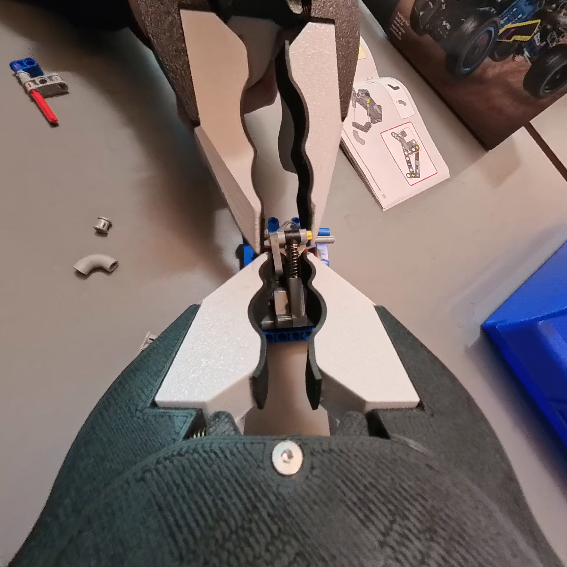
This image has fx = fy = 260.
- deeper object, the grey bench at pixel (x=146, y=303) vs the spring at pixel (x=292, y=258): The grey bench.
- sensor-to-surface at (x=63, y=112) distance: 0.174 meters.
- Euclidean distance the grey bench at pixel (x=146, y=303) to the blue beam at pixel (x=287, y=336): 0.087 meters.
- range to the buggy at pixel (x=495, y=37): 0.235 meters.
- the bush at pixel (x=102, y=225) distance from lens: 0.156 meters.
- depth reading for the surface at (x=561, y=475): 0.200 meters.
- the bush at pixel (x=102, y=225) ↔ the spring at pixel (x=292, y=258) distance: 0.118 meters.
